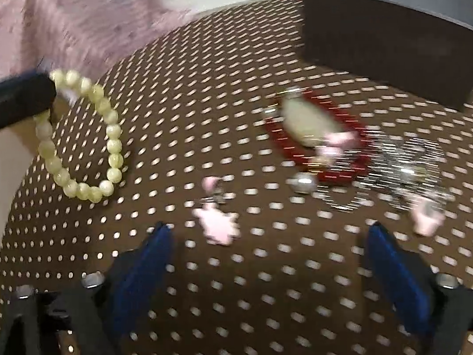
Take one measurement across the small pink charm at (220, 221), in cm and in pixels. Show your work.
Physical size ≈ 2.0 cm
Edge pixels: (203, 231), (236, 213)
Size in pixels = √((236 - 203)² + (231 - 213)²) = 38 px
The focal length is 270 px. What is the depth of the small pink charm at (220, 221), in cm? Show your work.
Depth = focal length × physical size / size in pixels = 270 × 2.0 / 38 = 14.2 cm
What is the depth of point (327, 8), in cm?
16.3
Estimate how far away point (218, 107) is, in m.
0.20
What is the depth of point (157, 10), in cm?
98.7
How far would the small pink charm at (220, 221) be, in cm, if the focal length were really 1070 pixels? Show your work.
Depth = focal length × physical size / size in pixels = 1070 × 2.0 / 38 = 56.3 cm
